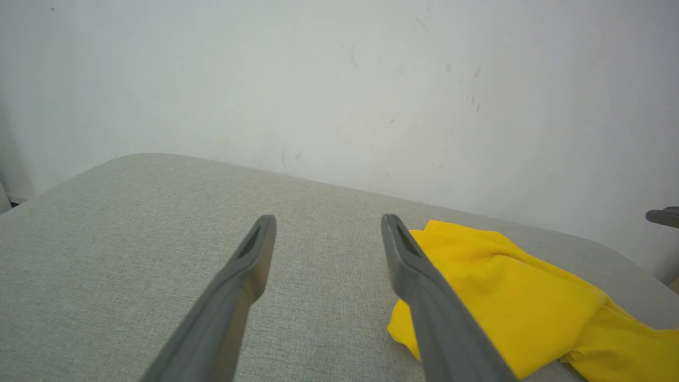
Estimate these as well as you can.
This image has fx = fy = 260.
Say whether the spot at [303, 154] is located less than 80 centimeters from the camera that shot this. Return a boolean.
True
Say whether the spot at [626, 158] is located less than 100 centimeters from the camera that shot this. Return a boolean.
True
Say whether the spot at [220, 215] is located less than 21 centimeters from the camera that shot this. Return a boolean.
False
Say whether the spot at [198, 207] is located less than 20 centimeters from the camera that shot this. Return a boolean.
False
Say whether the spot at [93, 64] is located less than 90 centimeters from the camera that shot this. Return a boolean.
True
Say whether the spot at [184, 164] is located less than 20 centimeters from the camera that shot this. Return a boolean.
False
